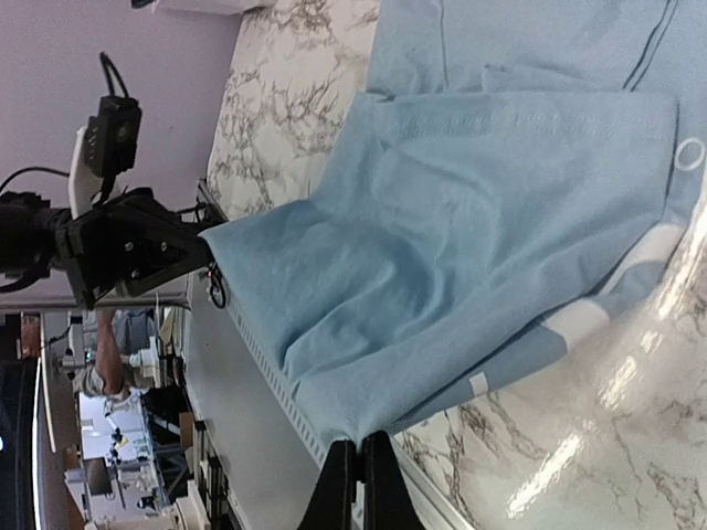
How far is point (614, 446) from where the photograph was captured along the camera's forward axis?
0.454 feet

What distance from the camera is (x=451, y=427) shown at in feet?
0.744

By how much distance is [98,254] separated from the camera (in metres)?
0.227

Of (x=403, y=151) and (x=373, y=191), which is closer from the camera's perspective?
(x=403, y=151)

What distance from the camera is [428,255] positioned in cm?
21.7

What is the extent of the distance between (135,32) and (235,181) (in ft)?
1.238

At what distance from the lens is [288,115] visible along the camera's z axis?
0.417 meters

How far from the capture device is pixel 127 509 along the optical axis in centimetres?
250.3

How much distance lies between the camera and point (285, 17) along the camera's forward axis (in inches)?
17.15

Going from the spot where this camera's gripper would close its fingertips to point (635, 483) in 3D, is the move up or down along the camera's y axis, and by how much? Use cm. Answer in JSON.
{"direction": "down", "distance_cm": 5.6}

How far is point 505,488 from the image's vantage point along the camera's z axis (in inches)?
7.41

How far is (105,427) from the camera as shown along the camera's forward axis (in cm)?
291.0

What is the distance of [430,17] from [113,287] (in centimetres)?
29.8

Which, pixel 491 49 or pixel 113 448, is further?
pixel 113 448

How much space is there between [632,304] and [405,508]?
14.5 cm

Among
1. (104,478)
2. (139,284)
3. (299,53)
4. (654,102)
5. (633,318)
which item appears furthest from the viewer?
(104,478)

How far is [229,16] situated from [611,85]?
27.72 inches

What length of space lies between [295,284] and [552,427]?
0.161 metres

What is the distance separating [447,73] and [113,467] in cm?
382.4

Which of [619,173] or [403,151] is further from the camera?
[403,151]

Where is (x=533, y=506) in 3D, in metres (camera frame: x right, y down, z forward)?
(0.109, 0.142, 0.171)

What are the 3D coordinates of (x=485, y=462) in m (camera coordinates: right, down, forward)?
(0.087, 0.123, 0.202)

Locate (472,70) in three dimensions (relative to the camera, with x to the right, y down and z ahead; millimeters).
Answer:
(77, -116, 201)

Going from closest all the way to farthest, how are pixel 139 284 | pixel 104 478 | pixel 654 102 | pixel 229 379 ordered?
pixel 654 102 < pixel 139 284 < pixel 229 379 < pixel 104 478

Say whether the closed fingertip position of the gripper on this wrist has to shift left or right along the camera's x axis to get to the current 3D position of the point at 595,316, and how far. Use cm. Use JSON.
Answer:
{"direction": "right", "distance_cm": 11.2}

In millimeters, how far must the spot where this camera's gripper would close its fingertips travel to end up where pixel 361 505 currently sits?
278

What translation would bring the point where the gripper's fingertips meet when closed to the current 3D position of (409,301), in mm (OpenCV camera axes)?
(32, -32, 97)
